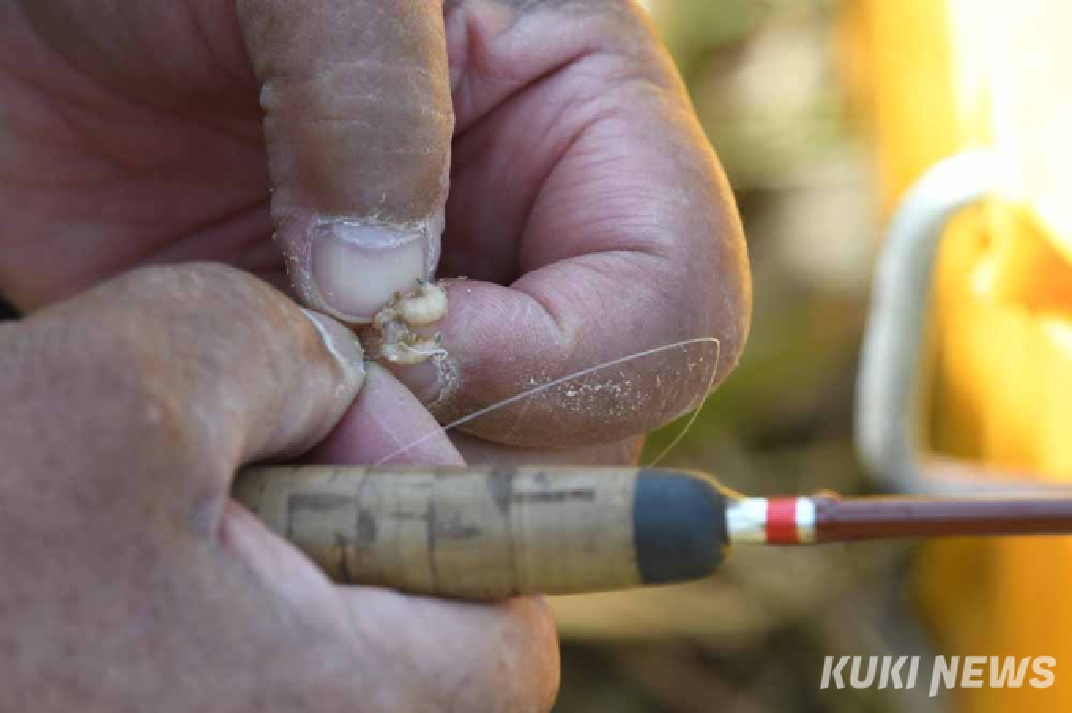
Find the true width of the rod grip. Tell me briefly.
Answer: Width-wise, the rod grip comes in at 16 mm.
Give me the depth of the rod grip. Tell me briefly.
Answer: From the lens, the rod grip is about 250 mm away.
